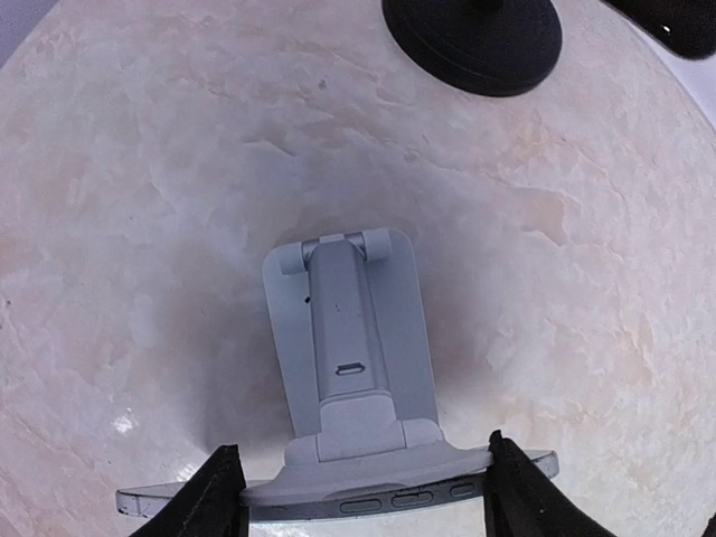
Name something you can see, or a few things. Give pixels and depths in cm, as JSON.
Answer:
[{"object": "small grey phone stand", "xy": [348, 337], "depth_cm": 12.1}]

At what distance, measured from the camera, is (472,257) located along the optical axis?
19.4 centimetres

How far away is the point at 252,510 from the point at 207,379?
99mm

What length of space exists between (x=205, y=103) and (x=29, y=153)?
0.113m

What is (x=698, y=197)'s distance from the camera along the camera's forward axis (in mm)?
221

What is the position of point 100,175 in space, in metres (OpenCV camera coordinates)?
(-0.134, -0.049, 0.170)

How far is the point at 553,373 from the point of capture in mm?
198

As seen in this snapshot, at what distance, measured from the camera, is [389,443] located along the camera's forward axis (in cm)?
9.4

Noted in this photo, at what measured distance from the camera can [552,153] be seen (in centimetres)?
20.2

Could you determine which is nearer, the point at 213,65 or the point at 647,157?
the point at 213,65

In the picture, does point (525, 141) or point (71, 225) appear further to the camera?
point (525, 141)

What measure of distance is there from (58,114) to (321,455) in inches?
8.78

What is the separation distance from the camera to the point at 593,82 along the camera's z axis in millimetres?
210

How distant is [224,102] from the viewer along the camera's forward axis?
0.591 feet

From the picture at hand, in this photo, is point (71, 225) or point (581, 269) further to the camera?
point (581, 269)

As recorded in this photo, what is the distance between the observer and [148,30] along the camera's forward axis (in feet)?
0.574

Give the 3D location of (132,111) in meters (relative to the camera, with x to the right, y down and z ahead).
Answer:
(-0.119, -0.083, 0.173)

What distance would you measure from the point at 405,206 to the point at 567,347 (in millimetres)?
122
